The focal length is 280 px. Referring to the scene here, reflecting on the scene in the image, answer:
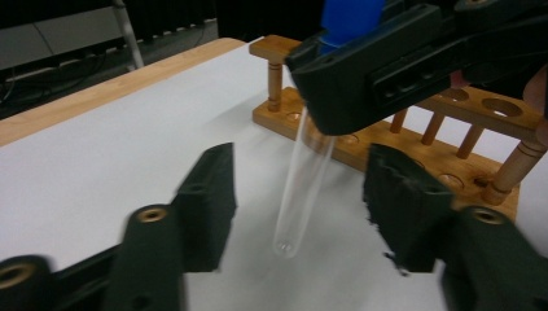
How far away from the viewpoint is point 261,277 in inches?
7.19

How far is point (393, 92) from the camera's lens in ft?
0.255

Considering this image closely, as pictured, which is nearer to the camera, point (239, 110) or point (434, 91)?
point (434, 91)

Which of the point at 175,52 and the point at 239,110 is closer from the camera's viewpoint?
the point at 239,110

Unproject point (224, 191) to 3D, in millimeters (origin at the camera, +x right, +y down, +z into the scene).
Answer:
(-16, 11, 89)

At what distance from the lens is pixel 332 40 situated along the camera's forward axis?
0.081 metres

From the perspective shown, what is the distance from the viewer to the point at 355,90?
0.078 m

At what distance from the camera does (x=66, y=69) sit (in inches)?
67.13

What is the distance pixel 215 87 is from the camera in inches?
14.31

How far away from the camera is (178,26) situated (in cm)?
212.5

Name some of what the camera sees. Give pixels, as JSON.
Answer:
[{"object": "clear blue-capped tube", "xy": [305, 188]}]

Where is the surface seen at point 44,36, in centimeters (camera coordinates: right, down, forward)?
(-105.4, -54.5, 127.8)

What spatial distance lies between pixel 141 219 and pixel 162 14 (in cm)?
230.5

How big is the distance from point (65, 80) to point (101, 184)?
179.8 cm

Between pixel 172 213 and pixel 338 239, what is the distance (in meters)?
0.158

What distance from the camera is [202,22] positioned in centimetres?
228.3

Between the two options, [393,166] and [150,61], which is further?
[150,61]
